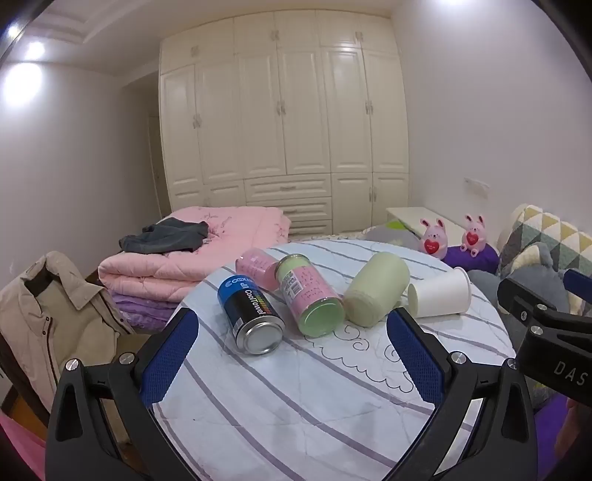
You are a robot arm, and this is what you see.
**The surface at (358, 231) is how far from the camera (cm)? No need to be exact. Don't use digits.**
Two hundred sixteen centimetres

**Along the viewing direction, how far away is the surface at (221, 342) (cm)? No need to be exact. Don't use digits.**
Twenty-eight centimetres

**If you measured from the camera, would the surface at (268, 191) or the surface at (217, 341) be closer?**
The surface at (217, 341)

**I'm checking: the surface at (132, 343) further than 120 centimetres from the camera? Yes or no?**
No

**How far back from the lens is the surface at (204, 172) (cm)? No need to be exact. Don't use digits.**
One hundred ninety-four centimetres

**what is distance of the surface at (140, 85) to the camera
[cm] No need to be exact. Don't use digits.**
Two hundred nineteen centimetres

